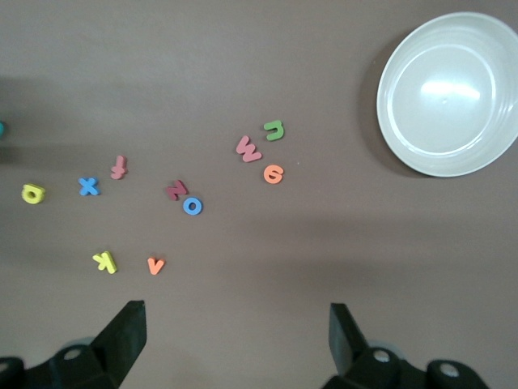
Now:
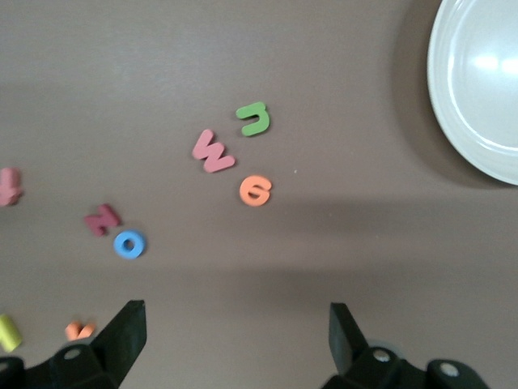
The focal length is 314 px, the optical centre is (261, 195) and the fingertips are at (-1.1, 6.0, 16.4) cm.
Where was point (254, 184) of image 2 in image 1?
[273, 170]
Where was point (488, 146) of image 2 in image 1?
[415, 150]
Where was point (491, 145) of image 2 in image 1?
[417, 150]
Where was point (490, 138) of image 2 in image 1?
[416, 146]
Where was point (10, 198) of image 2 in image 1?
[120, 175]
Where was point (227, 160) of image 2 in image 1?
[257, 155]
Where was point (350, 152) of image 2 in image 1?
[332, 152]
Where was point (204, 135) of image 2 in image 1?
[243, 139]
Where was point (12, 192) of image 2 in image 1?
[122, 171]
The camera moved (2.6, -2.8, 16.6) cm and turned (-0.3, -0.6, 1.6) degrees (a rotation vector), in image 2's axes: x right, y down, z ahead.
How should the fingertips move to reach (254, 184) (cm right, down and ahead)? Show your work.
In image 1: (273, 170)
Lens distortion: small
Without the rotation = (273, 170) rotated by (0.3, 0.6, -1.6) degrees = (276, 168)
Parallax in x = 276 - 254 = 22 px
Pixels from centre = 276 - 261 = 15 px
Depth = (focal length * move right - pixels from centre * move ahead) / parallax = (314 * 2.6 - 15 * 16.6) / 22 = (816.4 - 249) / 22 = 567.4 / 22 = 25.8 cm
Right of the camera = (x - centre x) * depth / focal length = (254 - 261) * 25.8 / 314 = -0.6 cm
Down from the camera = (y - centre y) * depth / focal length = (184 - 195) * 25.8 / 314 = -0.9 cm
Offset = (right, down, depth) - fingertips = (-0.6, -0.9, 25.8) - (-1.1, 6.0, 16.4) = (0.5, -6.9, 9.4) cm
Between the fingers? no
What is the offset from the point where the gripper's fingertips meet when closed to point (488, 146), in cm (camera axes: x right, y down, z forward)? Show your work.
In image 1: (415, 150)
Lens distortion: small
Without the rotation = (415, 150) rotated by (0.3, 0.6, -1.6) degrees = (418, 144)
Parallax in x = 418 - 488 = -70 px
Pixels from centre = 418 - 261 = 157 px
Depth = (focal length * move right - pixels from centre * move ahead) / parallax = (314 * 2.6 - 157 * 16.6) / (-70) = (816.4 - 2606.2) / (-70) = -1789.8 / (-70) = 25.6 cm
Right of the camera ~ 18.8 cm
Down from the camera ~ -4.1 cm
Offset = (right, down, depth) - fingertips = (18.8, -4.1, 25.6) - (-1.1, 6.0, 16.4) = (19.9, -10.1, 9.2) cm
Between the fingers? no
